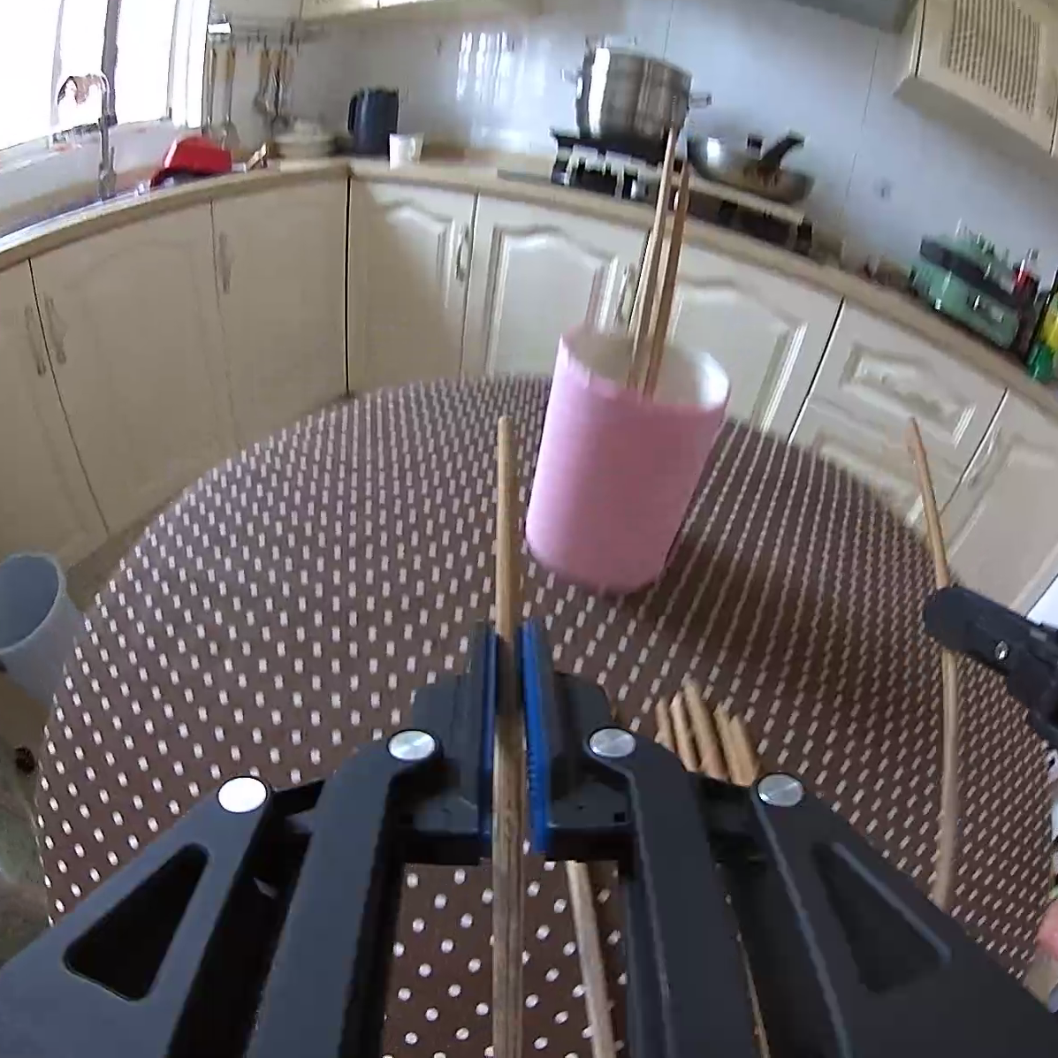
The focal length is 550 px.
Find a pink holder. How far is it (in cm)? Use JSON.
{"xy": [622, 457], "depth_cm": 23.0}
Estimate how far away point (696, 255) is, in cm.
95.5
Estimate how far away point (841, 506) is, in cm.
36.6
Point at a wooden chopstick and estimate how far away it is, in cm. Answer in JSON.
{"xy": [509, 760], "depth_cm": 11.2}
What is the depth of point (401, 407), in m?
0.39
